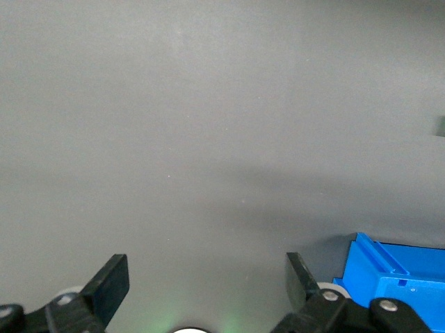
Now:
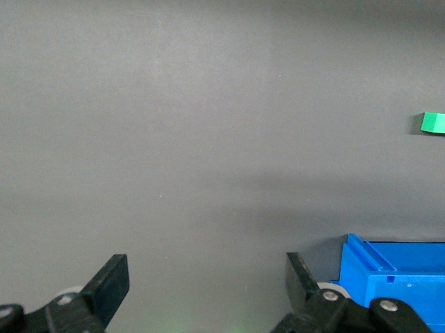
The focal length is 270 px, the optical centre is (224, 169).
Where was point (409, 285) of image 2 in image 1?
[412, 289]
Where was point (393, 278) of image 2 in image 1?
[405, 282]
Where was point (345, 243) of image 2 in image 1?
[353, 241]
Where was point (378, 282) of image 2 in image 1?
[389, 285]
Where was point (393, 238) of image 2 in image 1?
[404, 241]
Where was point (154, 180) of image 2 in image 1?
[163, 158]
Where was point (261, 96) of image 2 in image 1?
[285, 80]
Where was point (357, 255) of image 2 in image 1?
[367, 255]
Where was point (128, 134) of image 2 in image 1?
[141, 108]
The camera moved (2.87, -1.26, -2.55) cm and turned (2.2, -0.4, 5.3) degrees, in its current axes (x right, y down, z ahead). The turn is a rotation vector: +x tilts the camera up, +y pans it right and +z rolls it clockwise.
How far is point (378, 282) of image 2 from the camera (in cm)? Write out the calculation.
Match in image 1: (389, 285)
Lens distortion: small
Without the rotation = (389, 285) rotated by (-2.2, 0.4, -5.3) degrees = (405, 282)
Disparity in x = 405 - 378 = 27 px
Pixels from centre = 405 - 224 = 181 px
Depth = (focal length * move right - pixels from centre * move ahead) / disparity = (270 * 2.87 - 181 * (-2.55)) / 27 = (774.9 - (-461.55)) / 27 = 1236.45 / 27 = 45.8 cm
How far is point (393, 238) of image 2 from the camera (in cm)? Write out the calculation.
Match in image 1: (404, 241)
Lens distortion: small
Without the rotation = (404, 241) rotated by (-2.2, 0.4, -5.3) degrees = (415, 235)
Disparity in x = 415 - 393 = 22 px
Pixels from centre = 415 - 224 = 191 px
Depth = (focal length * move right - pixels from centre * move ahead) / disparity = (270 * 2.87 - 191 * (-2.55)) / 22 = (774.9 - (-487.05)) / 22 = 1261.95 / 22 = 57.4 cm
